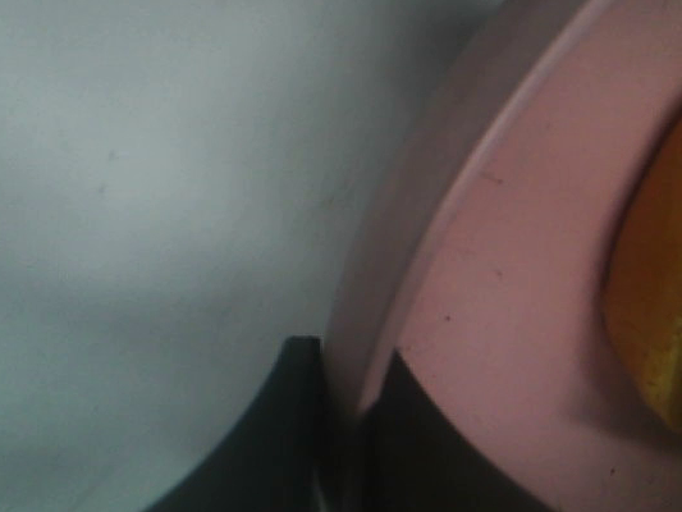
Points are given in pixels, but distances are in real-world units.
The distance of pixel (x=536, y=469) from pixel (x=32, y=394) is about 13.2 cm.
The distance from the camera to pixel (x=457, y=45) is 22.2 cm.
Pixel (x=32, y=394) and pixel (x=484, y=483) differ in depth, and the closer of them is pixel (x=484, y=483).
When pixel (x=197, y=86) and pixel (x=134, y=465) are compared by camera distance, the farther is pixel (x=134, y=465).
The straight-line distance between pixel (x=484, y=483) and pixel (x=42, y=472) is 15.6 cm.
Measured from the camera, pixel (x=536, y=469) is 15.7 cm away.
